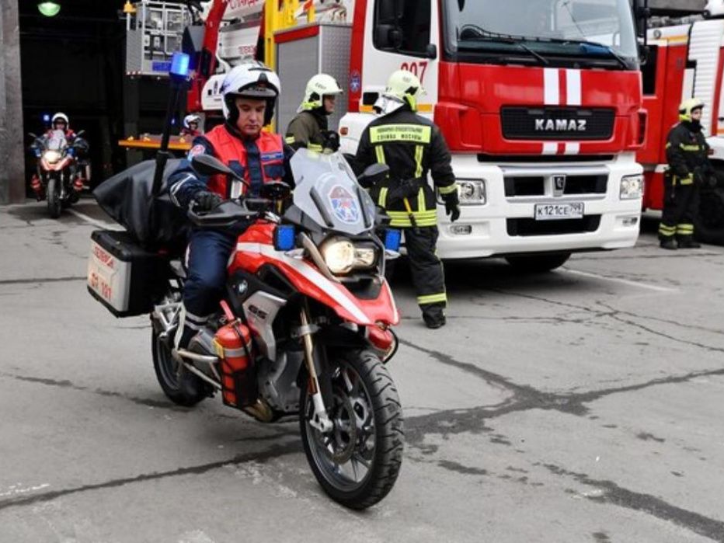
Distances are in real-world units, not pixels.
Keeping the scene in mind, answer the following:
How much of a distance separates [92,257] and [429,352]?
2.40 meters

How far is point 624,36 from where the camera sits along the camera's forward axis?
28.9 feet

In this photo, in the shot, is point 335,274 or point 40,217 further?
point 40,217

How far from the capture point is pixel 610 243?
890 cm

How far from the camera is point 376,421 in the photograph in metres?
3.61

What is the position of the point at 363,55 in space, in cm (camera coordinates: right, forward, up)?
(2, 881, 197)

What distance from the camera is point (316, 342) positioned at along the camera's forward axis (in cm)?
392

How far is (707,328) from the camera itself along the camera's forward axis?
7537 mm

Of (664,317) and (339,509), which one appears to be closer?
(339,509)

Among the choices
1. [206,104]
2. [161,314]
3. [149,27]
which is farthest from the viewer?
[149,27]

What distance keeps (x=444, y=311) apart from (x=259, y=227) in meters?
4.07

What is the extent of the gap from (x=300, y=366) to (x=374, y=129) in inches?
147

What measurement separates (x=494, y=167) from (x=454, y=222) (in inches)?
23.4

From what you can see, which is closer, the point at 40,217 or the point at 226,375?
the point at 226,375

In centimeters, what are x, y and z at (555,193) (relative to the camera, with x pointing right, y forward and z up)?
(170, 852, 68)

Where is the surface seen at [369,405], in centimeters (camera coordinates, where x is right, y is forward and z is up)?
(3, 369, -51)

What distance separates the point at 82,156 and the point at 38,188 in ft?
4.10

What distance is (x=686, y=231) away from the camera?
1209 cm

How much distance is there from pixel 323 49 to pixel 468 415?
5.05 meters

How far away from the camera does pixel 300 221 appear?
151 inches

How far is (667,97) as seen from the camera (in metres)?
13.4

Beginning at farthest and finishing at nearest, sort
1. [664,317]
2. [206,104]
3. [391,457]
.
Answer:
[206,104] > [664,317] > [391,457]

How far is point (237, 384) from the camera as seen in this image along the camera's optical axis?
4.13m
